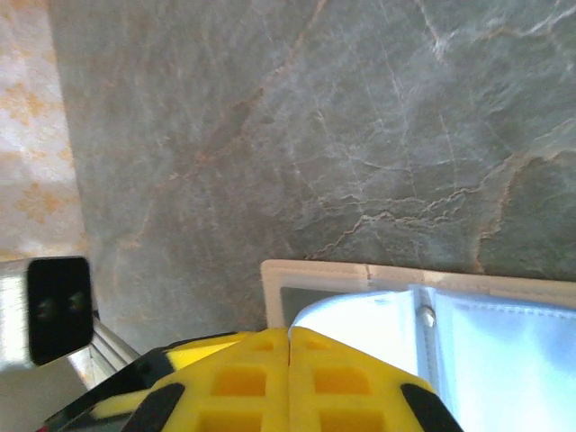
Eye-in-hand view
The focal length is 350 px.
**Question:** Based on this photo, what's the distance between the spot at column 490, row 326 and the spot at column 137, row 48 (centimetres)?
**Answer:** 28.2

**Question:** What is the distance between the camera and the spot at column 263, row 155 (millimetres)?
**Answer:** 172

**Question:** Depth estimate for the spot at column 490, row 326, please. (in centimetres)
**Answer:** 10.3

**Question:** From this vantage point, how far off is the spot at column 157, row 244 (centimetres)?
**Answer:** 28.7

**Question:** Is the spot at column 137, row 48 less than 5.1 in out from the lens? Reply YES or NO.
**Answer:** NO

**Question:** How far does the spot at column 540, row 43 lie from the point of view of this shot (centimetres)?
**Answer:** 8.7

